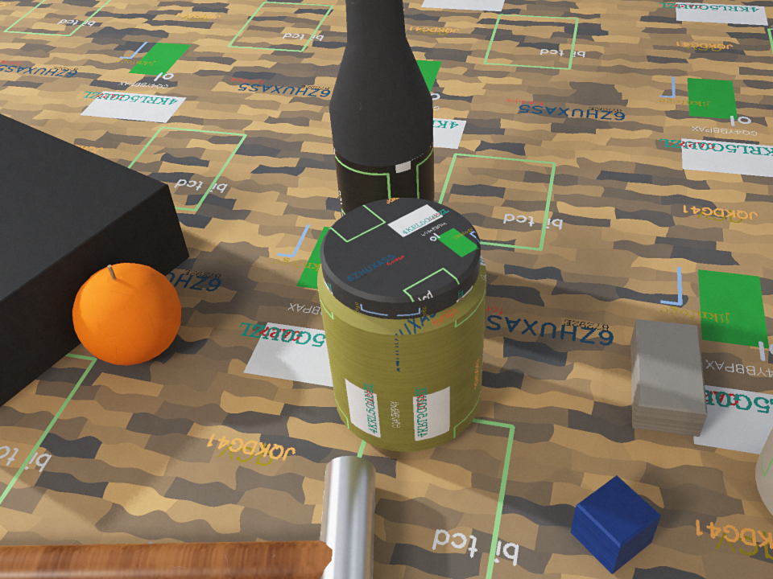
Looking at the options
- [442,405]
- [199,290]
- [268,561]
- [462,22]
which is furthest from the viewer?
[462,22]

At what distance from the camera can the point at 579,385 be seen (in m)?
0.47

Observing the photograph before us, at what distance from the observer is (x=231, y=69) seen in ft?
2.58

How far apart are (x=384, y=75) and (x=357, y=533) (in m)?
0.24

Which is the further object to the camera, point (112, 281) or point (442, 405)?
point (112, 281)

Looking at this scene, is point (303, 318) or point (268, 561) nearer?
point (268, 561)

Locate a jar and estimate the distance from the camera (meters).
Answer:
(404,322), 0.374 meters

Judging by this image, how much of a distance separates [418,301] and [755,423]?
222mm

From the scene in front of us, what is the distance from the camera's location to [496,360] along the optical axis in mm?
491

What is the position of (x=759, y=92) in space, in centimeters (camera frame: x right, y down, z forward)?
(33.2, -17.5, 70.3)

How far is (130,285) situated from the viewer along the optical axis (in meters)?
0.47

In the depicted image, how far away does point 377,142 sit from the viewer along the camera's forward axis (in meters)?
0.44

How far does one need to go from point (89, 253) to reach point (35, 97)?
13.76 inches

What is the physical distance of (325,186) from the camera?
63.5cm

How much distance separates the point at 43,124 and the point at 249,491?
0.47 m

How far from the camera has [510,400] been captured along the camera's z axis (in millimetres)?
468

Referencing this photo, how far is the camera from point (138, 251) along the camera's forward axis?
53.3 centimetres

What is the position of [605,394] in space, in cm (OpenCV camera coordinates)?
(13.0, 6.2, 46.8)
